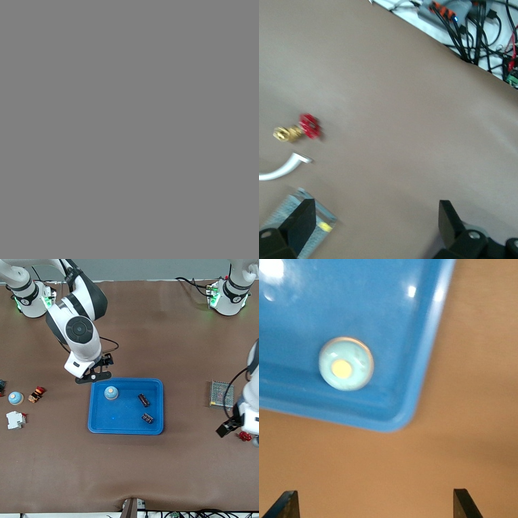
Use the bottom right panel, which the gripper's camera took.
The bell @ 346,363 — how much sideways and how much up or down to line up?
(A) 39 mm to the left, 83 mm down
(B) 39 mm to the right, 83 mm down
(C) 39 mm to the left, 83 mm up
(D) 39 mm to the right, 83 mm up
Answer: (C)
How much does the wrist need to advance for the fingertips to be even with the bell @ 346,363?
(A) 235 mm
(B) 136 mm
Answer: (B)
